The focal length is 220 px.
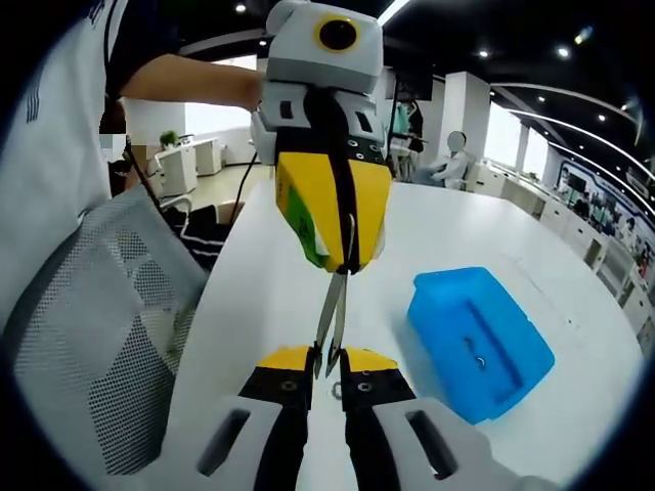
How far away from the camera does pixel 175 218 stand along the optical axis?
740mm

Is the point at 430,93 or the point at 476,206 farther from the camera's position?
the point at 430,93

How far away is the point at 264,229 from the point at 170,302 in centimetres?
21.7

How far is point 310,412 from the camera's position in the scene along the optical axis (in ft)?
0.458

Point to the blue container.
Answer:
(440, 308)

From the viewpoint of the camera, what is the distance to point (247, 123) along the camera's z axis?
3535mm

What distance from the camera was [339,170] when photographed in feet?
0.327

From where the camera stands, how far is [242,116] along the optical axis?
3437 mm

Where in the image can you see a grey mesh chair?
(103, 327)

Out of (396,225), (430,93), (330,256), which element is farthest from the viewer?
(430,93)

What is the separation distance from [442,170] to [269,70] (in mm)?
2430

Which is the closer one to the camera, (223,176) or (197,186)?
(197,186)

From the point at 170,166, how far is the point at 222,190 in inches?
39.66

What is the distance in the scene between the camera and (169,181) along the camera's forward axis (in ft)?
8.370

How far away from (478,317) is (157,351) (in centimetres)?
38.9

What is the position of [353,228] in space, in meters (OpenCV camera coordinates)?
(0.010, -0.009, 0.085)

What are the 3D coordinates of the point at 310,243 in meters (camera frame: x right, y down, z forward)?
(-0.007, -0.003, 0.086)

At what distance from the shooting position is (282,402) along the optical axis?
0.059 m

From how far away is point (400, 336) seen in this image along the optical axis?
0.693 ft
